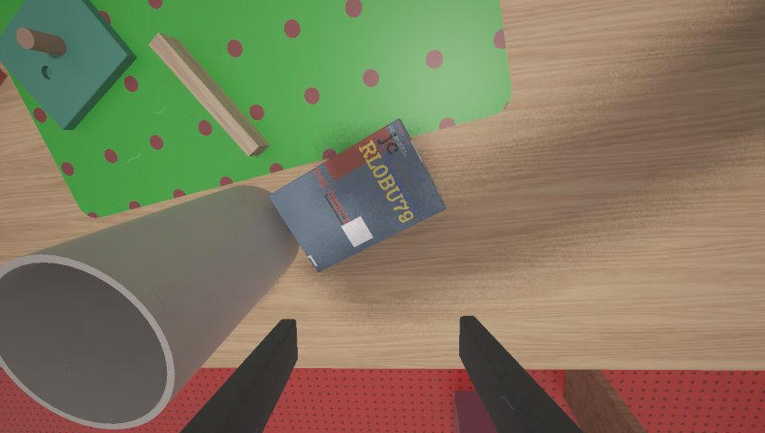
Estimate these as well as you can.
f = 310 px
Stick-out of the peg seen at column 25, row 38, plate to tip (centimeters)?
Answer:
2 cm
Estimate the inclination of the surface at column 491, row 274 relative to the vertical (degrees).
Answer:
90°
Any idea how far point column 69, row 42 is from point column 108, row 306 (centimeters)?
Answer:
19 cm
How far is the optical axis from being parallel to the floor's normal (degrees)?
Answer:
18°
